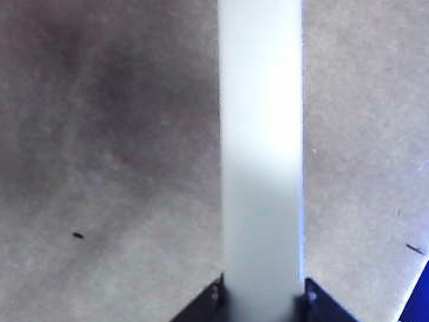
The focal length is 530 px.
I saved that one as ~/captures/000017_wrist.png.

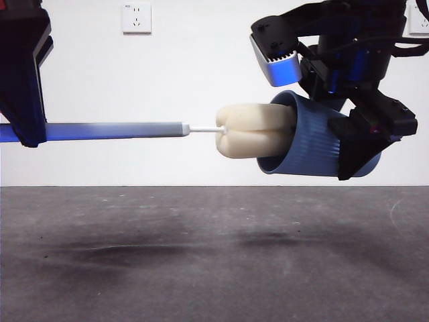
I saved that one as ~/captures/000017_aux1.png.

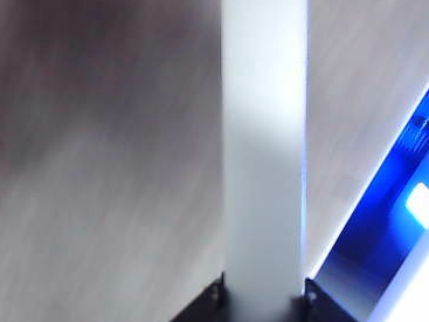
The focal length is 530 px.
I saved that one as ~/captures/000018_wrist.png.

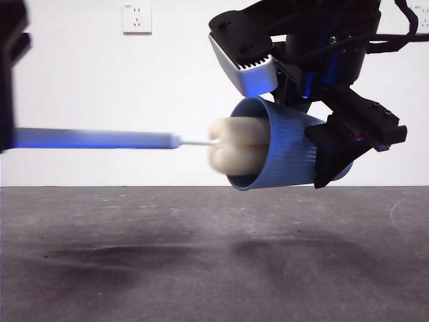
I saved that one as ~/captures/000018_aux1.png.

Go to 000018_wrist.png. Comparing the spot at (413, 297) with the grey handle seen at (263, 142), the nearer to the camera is the grey handle seen at (263, 142).
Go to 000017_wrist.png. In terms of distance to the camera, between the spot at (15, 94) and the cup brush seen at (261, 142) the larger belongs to the spot at (15, 94).
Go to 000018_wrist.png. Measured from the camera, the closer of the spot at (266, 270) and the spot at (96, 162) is the spot at (266, 270).
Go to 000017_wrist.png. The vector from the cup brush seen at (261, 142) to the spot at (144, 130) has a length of 14.8 centimeters.
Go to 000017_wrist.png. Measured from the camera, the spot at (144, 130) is 25.0 centimeters away.
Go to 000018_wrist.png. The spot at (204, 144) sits 23.5 centimeters from the camera.
